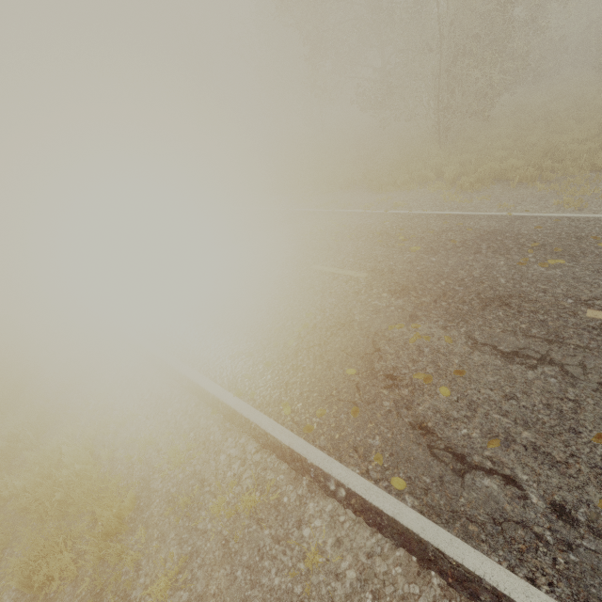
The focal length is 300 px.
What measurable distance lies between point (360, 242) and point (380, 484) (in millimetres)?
5773

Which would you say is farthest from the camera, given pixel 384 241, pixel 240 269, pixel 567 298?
pixel 240 269

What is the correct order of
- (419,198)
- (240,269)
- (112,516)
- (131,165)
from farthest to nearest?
1. (131,165)
2. (419,198)
3. (240,269)
4. (112,516)

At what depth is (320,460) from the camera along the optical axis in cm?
364

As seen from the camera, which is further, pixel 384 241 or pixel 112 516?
pixel 384 241

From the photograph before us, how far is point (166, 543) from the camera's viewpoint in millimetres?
3471

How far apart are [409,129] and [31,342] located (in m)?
20.0

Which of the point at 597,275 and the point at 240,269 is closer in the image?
the point at 597,275

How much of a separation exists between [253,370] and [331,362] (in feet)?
4.42

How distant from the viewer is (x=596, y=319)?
4.13 meters

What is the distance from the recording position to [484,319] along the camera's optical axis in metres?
4.63

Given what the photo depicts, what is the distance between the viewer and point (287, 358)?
508 centimetres

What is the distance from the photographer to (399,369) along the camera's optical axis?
4.32m

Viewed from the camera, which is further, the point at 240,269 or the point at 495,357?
the point at 240,269

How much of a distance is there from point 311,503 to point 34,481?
12.9 feet

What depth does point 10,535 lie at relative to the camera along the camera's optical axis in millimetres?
3992

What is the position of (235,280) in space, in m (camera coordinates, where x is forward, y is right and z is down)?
(7.75, -1.68, -0.52)

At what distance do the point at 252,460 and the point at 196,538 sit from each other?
38.7 inches

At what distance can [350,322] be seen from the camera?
17.6 ft

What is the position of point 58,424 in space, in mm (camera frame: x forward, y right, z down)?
(5484, -4413, 2254)

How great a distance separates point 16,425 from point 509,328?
8.17m

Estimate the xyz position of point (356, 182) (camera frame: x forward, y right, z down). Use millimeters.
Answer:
(12945, 2367, -5117)
